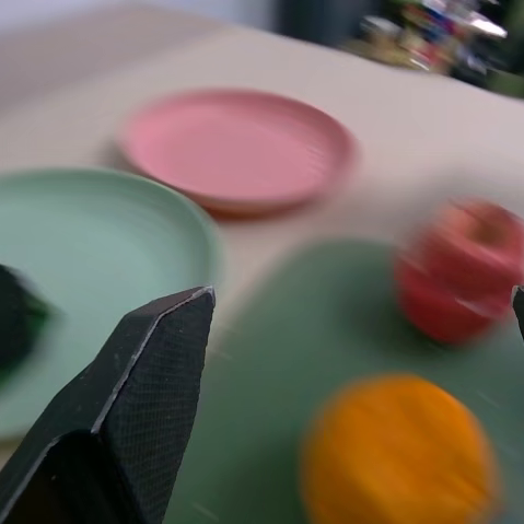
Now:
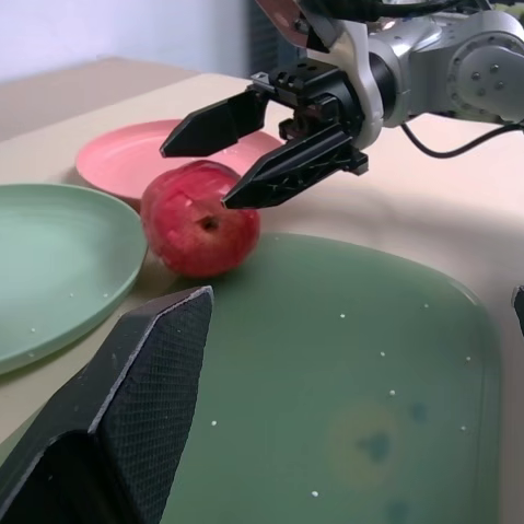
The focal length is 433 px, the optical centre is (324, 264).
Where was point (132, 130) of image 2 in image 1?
[180, 102]
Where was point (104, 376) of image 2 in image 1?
on the gripper
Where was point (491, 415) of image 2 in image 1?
out of view
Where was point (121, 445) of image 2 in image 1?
on the gripper
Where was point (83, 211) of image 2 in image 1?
[140, 205]
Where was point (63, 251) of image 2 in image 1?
[124, 254]
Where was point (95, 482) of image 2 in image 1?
on the gripper
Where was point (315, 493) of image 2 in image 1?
out of view
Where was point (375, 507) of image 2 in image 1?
out of view
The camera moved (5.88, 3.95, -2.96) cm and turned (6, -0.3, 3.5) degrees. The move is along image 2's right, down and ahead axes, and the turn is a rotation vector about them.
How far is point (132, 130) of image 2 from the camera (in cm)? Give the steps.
Match in image 1: (180, 102)
Lens distortion: small
Corrected for the turn = (180, 102) rotated by (-6, 0.3, -3.5) degrees = (179, 161)
Parallax in x = 179 - 132 = 47 px
Pixels from centre = 179 - 324 = -145 px
Depth = (focal length * move right - pixels from centre * move ahead) / parallax = (433 * 5.88 - (-145) * (-2.96)) / 47 = (2546.04 - 429.2) / 47 = 2116.84 / 47 = 45.0 cm
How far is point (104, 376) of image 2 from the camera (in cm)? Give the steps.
Match in image 1: it moves with the camera, so can't triangulate
Estimated depth ~ 6.3 cm
